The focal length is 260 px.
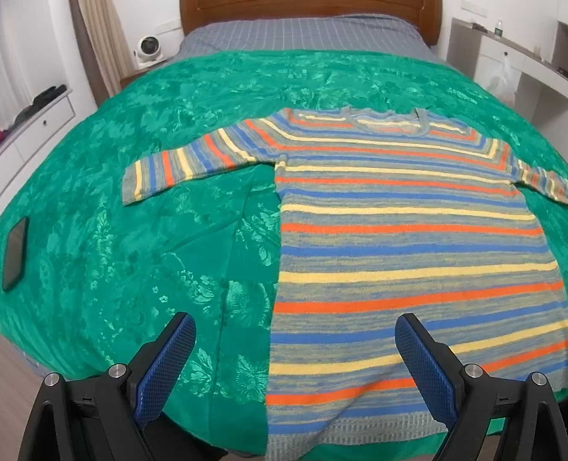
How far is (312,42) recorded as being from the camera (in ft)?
3.467

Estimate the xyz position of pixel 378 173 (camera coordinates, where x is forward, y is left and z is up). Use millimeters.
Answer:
(320, -121, 75)

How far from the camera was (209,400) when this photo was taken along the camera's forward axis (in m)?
0.180

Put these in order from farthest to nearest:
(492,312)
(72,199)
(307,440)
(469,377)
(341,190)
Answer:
(72,199), (341,190), (492,312), (307,440), (469,377)

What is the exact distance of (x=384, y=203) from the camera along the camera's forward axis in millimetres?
282

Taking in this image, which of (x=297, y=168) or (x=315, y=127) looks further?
(x=315, y=127)

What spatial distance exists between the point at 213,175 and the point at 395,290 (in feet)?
0.869

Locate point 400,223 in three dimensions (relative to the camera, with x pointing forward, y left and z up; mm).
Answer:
(260, -124, 8)

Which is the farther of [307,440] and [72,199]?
[72,199]

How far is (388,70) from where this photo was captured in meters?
0.685

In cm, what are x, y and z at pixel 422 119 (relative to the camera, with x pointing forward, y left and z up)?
(42.8, -26.6, 22.0)

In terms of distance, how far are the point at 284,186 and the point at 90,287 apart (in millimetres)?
259

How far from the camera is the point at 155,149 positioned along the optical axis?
414 mm

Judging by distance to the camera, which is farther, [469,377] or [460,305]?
[460,305]

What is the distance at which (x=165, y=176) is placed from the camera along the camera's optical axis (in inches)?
13.79

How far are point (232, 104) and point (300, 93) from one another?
15.0cm

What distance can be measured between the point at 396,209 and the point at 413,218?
0.071 ft

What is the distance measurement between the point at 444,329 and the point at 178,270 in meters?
0.256

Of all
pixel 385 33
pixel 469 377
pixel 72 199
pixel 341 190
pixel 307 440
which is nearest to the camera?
pixel 469 377

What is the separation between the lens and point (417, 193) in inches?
11.46

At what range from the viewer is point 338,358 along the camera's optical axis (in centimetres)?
19.0

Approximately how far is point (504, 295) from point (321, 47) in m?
1.257

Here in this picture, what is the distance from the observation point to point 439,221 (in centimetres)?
25.9
